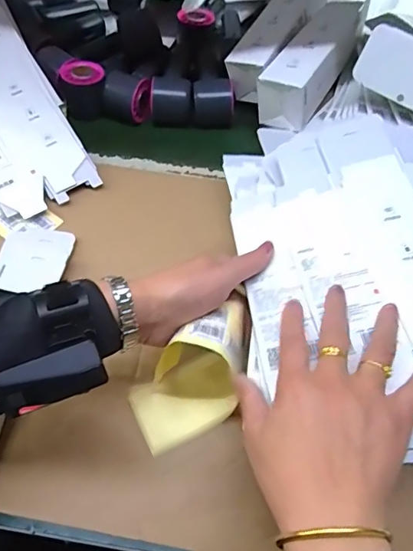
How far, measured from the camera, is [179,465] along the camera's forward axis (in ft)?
1.330

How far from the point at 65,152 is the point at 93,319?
31.2cm

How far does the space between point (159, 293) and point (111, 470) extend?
17.3 centimetres

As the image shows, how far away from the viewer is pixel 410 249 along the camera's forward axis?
1.311 ft

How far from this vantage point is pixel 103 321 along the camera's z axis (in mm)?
344

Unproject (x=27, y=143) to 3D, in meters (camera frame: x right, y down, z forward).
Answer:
(-0.216, -0.158, 0.573)

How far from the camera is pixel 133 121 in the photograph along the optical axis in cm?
66.8

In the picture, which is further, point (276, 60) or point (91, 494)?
point (276, 60)

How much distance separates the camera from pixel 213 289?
1.220 feet

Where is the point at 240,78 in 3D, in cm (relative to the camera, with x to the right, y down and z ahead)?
(4.6, -26.5, 65.2)

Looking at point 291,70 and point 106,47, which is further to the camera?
point 106,47

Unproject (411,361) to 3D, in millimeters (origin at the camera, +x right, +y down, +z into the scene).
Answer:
(154, 65, 351)

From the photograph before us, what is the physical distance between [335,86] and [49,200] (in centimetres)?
40.9

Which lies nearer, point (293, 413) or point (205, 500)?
point (293, 413)

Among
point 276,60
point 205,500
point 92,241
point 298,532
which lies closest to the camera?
point 298,532

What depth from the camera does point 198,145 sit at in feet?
2.262

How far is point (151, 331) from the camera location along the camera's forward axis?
370 millimetres

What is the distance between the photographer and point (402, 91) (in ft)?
1.793

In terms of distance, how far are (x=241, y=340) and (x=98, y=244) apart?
8.86 inches

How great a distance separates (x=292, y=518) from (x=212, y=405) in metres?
0.166

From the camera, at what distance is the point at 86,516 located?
0.387 meters

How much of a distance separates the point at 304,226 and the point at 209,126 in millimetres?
309

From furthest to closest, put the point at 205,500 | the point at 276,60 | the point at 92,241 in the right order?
the point at 276,60
the point at 92,241
the point at 205,500
